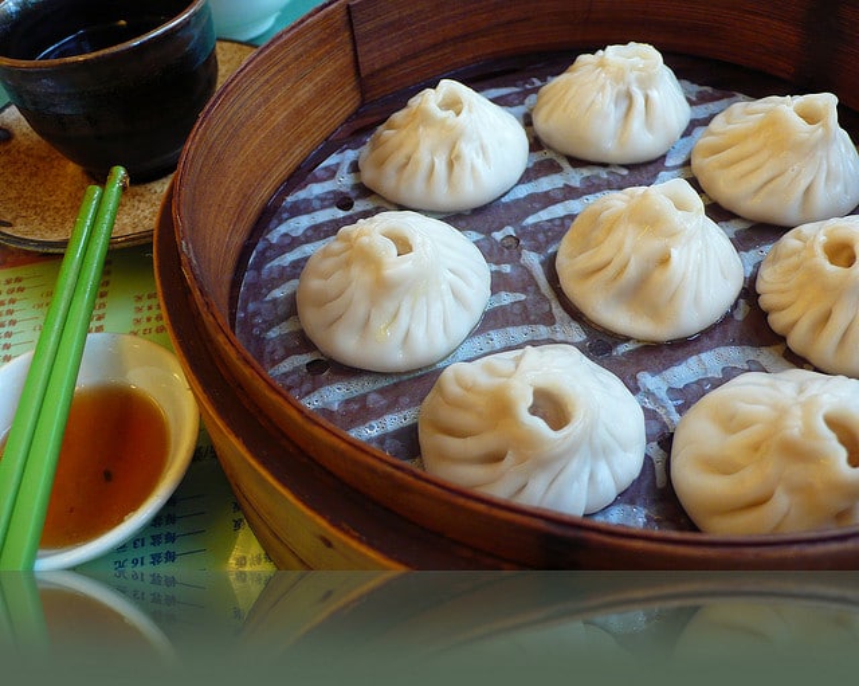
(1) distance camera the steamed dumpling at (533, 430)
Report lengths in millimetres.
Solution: 287 millimetres, roughly.
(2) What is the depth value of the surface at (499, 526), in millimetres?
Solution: Depth: 253 millimetres.
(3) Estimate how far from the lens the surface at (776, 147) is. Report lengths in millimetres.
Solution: 356 millimetres, roughly.
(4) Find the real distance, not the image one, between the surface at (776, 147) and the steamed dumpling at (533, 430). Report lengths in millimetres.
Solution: 128 millimetres or so.
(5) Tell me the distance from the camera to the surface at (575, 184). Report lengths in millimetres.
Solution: It's 377 millimetres away.
